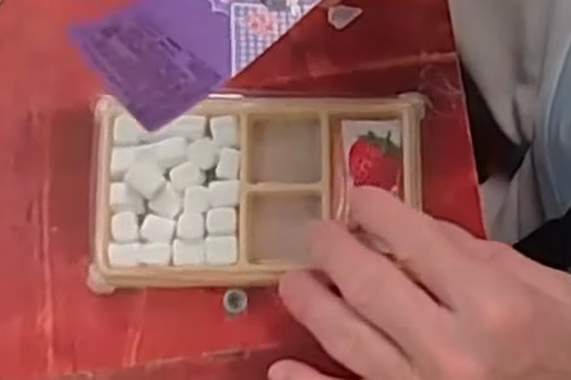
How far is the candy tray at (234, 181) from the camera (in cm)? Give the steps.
Edges: (92, 196), (421, 190)
Actual size ≈ 13.8 cm
Apparent size = √((421 − 92)² + (196 − 190)²) = 329 px
Focal length ≈ 840 px
Depth = focal length × actual size ÷ apparent size = 840 × 13.8 ÷ 329 = 35.2 cm
